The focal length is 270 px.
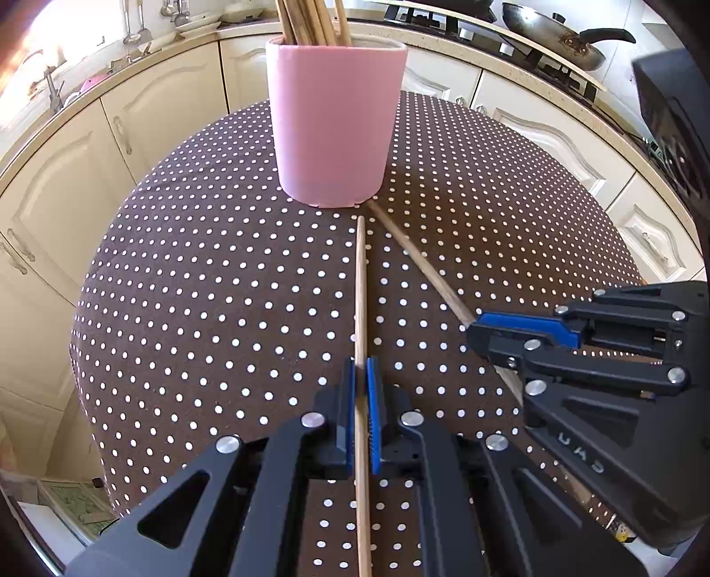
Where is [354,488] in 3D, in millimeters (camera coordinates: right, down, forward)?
(-1, 87, 102)

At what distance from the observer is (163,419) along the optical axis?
105 millimetres

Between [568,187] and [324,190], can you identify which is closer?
[324,190]

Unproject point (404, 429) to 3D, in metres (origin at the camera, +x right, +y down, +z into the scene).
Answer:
(0.014, 0.039, 0.072)

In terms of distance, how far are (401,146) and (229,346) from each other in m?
0.221

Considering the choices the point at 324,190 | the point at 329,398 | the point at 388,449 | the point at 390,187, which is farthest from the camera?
the point at 390,187

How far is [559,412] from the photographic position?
0.063m

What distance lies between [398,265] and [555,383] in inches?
4.29

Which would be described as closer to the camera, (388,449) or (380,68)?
(388,449)

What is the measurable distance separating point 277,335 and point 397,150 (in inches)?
7.63

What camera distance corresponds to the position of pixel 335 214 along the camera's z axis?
17.7 cm

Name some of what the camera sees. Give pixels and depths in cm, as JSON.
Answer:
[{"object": "pink cup", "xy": [333, 124], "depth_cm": 12.2}]

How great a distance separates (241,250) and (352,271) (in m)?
0.070

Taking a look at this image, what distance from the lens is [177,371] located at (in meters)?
0.118

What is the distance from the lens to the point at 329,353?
13.3 cm

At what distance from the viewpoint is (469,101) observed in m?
0.438

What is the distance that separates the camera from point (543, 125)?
0.385 metres

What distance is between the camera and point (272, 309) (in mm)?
141
